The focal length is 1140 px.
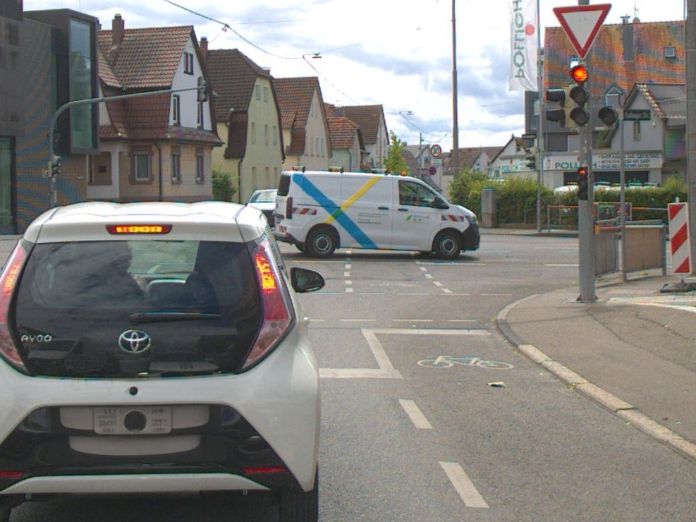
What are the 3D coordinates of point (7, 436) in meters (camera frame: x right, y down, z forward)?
(-1.40, 0.69, 4.69)

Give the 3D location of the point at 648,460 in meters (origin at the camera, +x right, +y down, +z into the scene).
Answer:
(1.79, 1.13, 6.96)

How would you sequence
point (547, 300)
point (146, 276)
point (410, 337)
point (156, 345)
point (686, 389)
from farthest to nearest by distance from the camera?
point (547, 300) → point (410, 337) → point (686, 389) → point (146, 276) → point (156, 345)

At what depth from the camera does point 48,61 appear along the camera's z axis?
163ft

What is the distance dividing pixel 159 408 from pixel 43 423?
0.48 meters

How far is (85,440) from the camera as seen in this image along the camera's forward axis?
4565mm

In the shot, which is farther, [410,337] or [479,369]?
[410,337]

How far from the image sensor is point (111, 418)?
4.83m

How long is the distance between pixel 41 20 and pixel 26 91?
480 cm

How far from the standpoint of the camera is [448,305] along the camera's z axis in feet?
53.8

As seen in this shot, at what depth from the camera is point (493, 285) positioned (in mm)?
20512

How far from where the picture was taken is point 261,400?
477 cm

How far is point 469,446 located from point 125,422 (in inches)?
115

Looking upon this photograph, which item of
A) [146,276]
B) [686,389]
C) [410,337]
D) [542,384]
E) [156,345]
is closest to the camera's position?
[156,345]

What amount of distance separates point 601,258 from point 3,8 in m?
32.4

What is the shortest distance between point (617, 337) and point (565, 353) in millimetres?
1088

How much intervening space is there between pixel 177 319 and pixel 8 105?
42951 millimetres

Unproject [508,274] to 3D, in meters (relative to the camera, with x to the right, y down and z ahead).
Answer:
(3.29, 0.26, 23.51)

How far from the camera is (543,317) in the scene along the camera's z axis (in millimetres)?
14136

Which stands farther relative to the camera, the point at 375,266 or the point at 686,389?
the point at 375,266

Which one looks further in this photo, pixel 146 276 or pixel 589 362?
pixel 589 362

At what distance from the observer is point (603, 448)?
23.9 feet

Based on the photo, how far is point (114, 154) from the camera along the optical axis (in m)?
60.4
